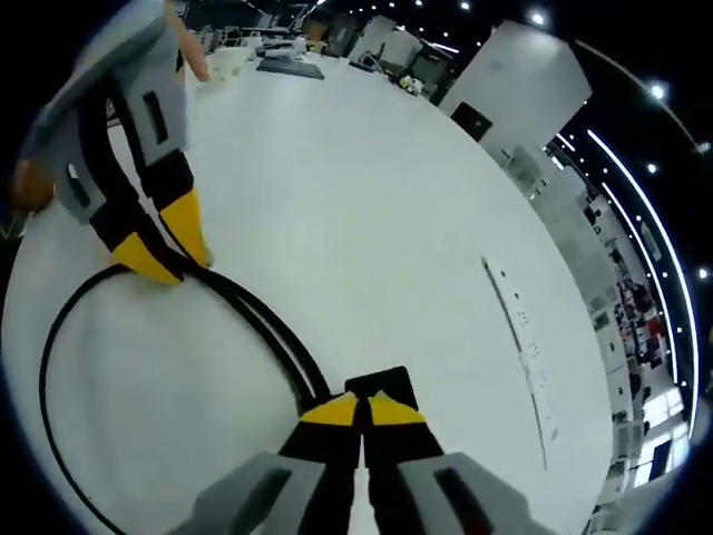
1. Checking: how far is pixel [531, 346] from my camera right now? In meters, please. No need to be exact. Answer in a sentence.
Pixel [531, 346] is at a depth of 0.24 m.
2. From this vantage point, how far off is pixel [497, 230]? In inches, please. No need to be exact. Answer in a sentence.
From the lens, pixel [497, 230] is about 14 in away.
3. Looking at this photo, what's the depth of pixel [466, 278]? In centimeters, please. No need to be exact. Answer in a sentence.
The range from the camera to pixel [466, 278] is 24 cm.
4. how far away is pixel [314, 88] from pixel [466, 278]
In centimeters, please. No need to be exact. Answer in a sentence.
The actual distance between pixel [466, 278] and pixel [314, 88] is close to 53 cm.
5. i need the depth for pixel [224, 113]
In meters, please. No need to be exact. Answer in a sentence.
Pixel [224, 113] lies at roughly 0.23 m from the camera.
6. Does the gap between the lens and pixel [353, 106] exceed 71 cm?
no
